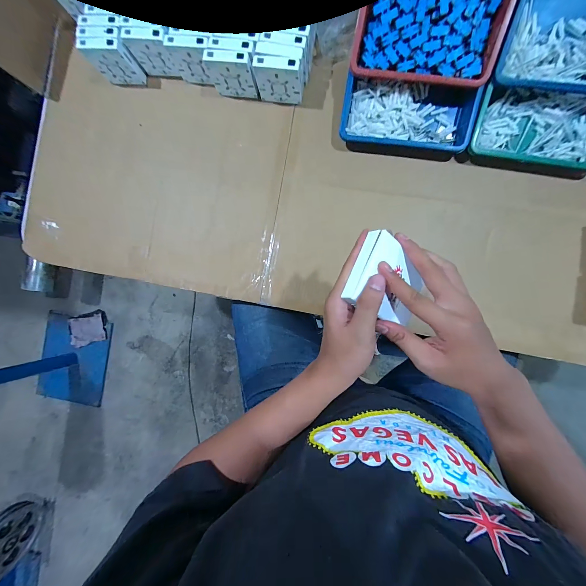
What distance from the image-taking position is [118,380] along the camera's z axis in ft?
4.399

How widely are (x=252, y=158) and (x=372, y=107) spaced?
0.849 ft

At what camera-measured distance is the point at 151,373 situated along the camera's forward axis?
1.359 meters

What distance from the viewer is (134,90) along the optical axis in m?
0.592

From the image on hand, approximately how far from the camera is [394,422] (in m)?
0.316

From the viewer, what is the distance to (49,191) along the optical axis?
0.569 m

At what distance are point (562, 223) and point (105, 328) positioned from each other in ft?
5.764

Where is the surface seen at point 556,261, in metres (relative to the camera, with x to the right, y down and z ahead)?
(0.510, -0.061, 0.499)

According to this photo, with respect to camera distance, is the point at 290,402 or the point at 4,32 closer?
the point at 290,402

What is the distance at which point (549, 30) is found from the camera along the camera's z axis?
425 millimetres

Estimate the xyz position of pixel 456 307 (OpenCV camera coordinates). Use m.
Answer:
(0.168, 0.015, 0.265)

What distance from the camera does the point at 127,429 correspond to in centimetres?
133.8

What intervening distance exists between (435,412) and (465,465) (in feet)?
0.718

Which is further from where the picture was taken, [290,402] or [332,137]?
[332,137]

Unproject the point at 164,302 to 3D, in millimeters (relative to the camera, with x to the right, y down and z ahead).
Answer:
(-671, 51, 1350)

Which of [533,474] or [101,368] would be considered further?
[101,368]

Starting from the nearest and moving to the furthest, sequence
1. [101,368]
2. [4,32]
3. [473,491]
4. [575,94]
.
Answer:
[473,491] < [575,94] < [4,32] < [101,368]

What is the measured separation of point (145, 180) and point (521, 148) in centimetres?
76.1

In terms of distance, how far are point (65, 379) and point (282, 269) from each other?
1506mm

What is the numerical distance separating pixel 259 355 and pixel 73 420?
57.16 inches

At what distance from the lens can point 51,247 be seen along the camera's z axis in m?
0.577

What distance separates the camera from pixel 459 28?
0.431 m

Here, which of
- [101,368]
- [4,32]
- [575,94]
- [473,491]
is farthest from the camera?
[101,368]
